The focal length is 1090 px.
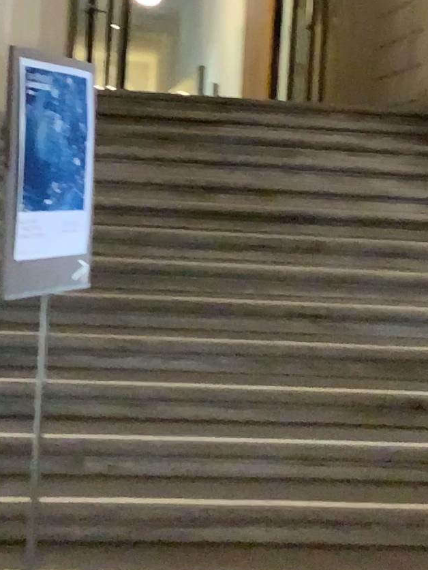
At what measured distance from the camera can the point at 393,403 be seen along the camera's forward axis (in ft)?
15.6

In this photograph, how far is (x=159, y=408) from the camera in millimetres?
4511

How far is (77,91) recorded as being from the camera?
3.40 meters

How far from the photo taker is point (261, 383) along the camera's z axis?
475 centimetres

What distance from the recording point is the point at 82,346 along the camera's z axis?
15.7 ft

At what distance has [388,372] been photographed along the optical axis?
16.2 feet

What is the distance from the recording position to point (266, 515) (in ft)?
13.3

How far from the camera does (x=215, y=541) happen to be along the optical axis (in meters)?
3.98
